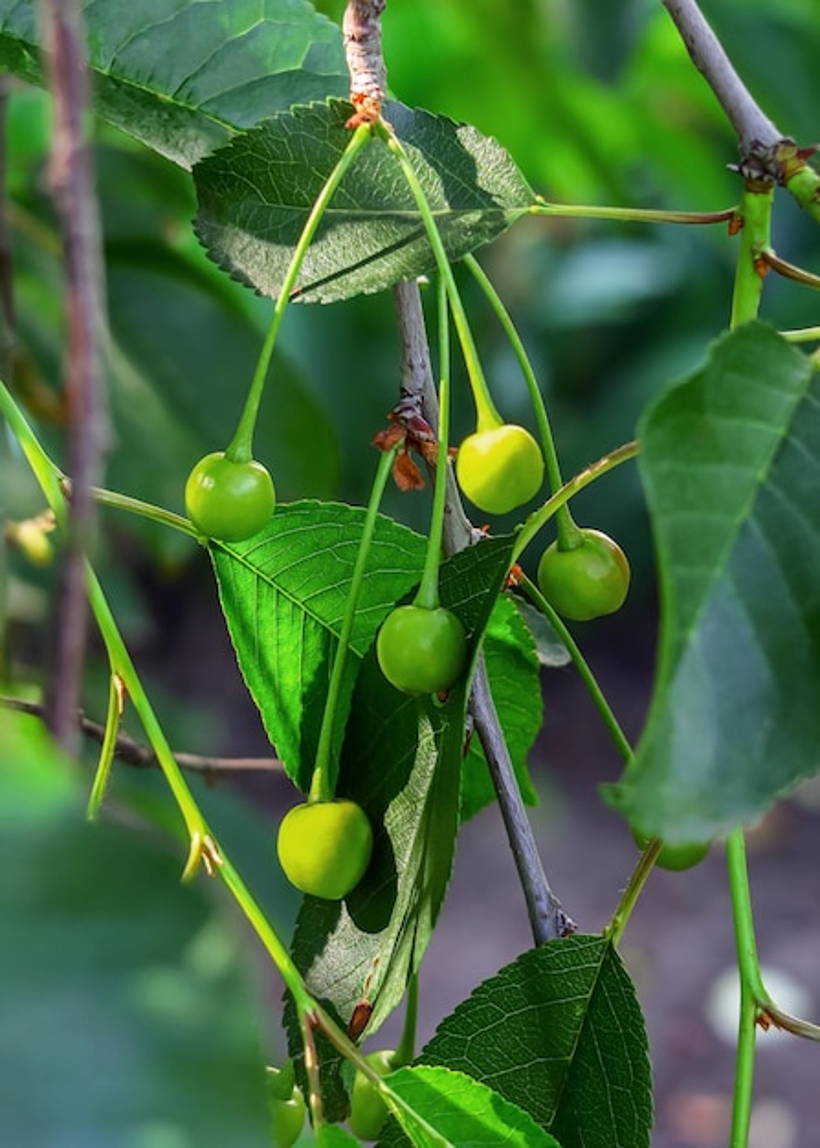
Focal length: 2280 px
Q: What's the z-distance of the green cherry near [325, 848] from the camera in centimetres? A rough figure will do.
A: 26
Q: How far does the camera sit from the green leaf near [402, 824] in centimetres? A rough figure will do.
A: 27
Q: How far away from the viewer does the cherry tree branch near [481, 695] sit in centimetres? A rough figure will do.
A: 28
Q: how far away is the cherry stem near [342, 648] from the camera in this shot
Use centimetres. A rough figure will do.
A: 26
